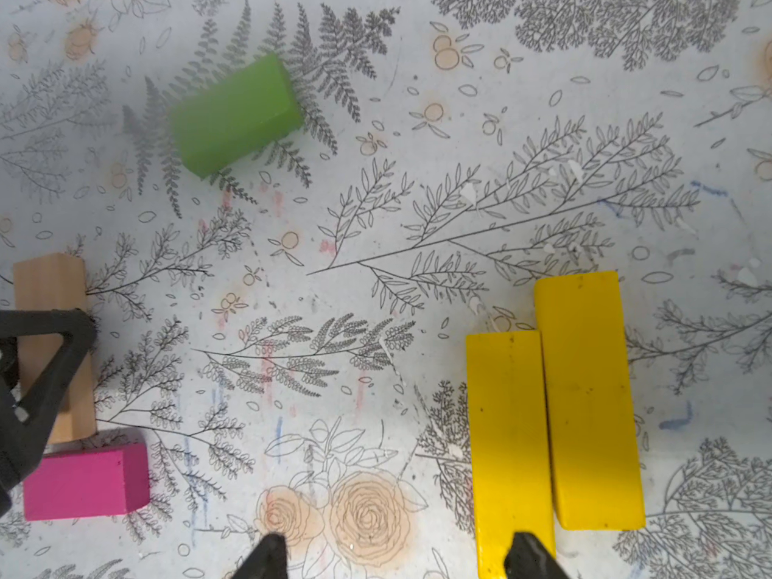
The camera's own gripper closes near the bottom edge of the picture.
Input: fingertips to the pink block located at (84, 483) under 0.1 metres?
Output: no
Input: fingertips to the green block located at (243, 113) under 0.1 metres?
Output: no
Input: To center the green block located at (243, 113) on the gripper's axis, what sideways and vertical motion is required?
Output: 0.075 metres left and 0.084 metres up
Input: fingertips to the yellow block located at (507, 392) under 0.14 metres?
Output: yes
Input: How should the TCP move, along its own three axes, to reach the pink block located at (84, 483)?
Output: 0.152 metres left, 0.065 metres down and 0.080 metres forward
